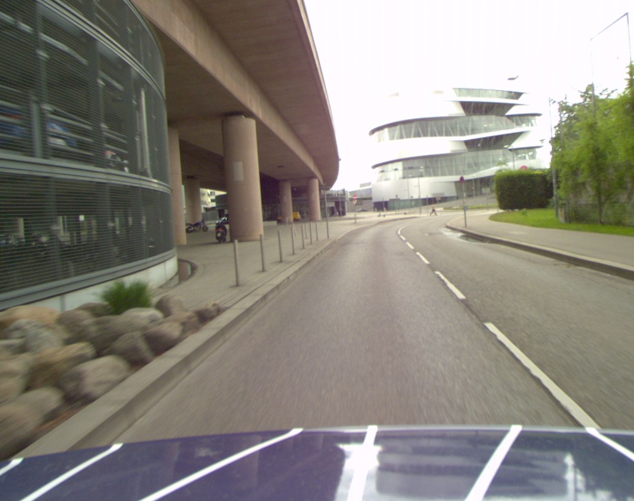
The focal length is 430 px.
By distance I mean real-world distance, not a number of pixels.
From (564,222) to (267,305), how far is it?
1783 centimetres

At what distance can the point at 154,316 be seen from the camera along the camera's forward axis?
6.09 metres

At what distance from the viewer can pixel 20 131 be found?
7860 millimetres

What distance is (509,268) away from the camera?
10.8 m

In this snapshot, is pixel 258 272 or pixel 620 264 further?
pixel 258 272

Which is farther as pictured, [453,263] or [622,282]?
[453,263]

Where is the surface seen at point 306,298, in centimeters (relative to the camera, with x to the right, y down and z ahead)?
(-16, 91, 844)

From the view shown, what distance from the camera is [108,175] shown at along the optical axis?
831 centimetres

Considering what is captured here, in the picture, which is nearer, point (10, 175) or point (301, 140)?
point (10, 175)

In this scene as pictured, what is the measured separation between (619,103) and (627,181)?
2.95m

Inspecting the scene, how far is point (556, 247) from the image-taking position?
12613mm

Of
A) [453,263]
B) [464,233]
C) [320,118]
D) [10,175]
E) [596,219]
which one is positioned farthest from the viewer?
[320,118]

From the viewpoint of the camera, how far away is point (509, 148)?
50.7 meters

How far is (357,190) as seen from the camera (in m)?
43.9

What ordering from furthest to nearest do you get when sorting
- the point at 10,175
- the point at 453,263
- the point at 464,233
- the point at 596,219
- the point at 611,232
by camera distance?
the point at 464,233
the point at 596,219
the point at 611,232
the point at 453,263
the point at 10,175

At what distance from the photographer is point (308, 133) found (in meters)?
46.2

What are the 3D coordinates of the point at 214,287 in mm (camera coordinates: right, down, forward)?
(-2209, 793, 9948)

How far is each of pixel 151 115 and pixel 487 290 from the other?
29.1 ft

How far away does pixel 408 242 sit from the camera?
20.5 metres

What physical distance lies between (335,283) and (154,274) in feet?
13.6

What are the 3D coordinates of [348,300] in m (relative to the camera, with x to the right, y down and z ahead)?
(0.61, 0.91, 7.91)

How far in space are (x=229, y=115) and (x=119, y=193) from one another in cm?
1825

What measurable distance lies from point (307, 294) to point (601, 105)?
1932 centimetres
